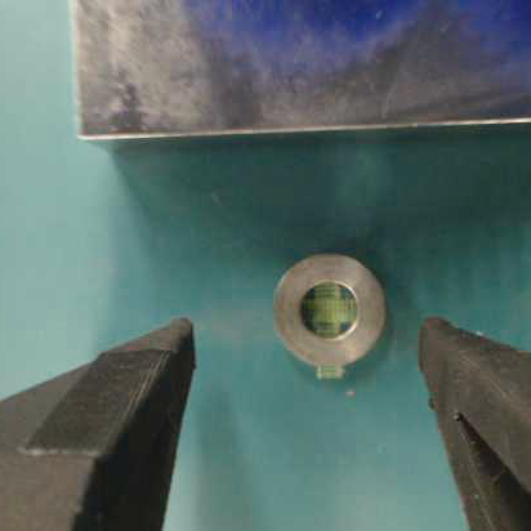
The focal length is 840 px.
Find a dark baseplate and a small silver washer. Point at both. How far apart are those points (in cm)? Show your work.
Dark baseplate: pixel (376, 63), depth ≈ 15.1 cm
Small silver washer: pixel (328, 309), depth ≈ 17.8 cm
Offset across the image ≈ 4.4 cm
Depth offset = 17.8 - 15.1 = 2.7 cm
Distance = √(offset across the image² + depth offset²) = √(4.4² + 2.7²) = 5.2 cm
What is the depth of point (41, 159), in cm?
17.7
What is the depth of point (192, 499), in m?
0.185
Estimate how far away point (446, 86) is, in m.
0.151
